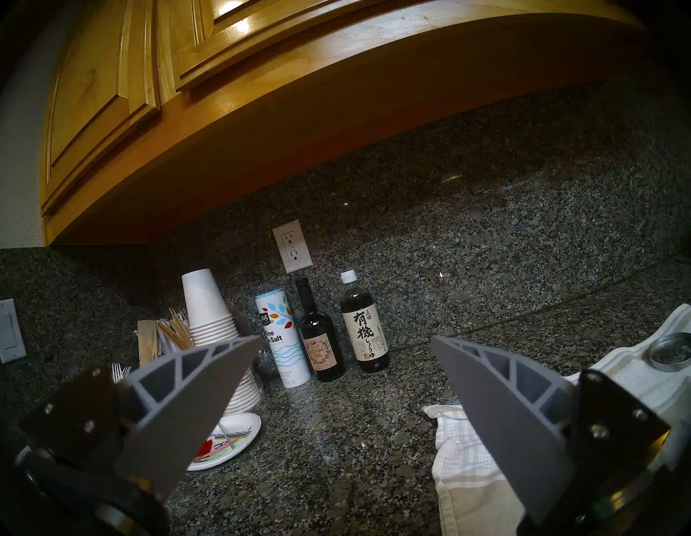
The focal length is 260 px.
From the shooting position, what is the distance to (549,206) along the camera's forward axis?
19.65 inches

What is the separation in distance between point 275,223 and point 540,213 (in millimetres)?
583

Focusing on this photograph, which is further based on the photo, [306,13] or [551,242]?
[551,242]

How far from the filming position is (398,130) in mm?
533

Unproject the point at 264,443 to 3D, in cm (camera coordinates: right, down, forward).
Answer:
(-12.0, 26.2, 36.7)

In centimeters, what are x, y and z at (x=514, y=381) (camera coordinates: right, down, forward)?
(4.8, 3.1, 6.8)

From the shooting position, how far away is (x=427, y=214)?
54.8cm

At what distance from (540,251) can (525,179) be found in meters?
0.153

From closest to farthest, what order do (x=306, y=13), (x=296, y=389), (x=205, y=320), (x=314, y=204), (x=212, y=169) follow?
(x=306, y=13) < (x=212, y=169) < (x=205, y=320) < (x=296, y=389) < (x=314, y=204)

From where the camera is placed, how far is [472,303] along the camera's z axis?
546mm

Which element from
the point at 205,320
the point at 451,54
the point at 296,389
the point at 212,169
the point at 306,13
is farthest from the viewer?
the point at 296,389

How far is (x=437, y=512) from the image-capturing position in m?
0.184

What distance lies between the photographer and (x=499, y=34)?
0.928ft

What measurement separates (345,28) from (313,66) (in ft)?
0.208

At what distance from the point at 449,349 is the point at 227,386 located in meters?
0.082

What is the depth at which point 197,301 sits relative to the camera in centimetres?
49.7

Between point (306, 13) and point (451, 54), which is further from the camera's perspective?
point (451, 54)

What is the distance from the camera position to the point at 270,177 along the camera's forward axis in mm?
582

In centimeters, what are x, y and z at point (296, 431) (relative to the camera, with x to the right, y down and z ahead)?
(-7.3, 24.7, 38.0)

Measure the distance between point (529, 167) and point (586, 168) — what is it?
0.140m

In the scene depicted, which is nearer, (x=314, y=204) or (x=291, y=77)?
(x=291, y=77)

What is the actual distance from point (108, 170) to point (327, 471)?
0.553 m

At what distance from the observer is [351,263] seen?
587mm
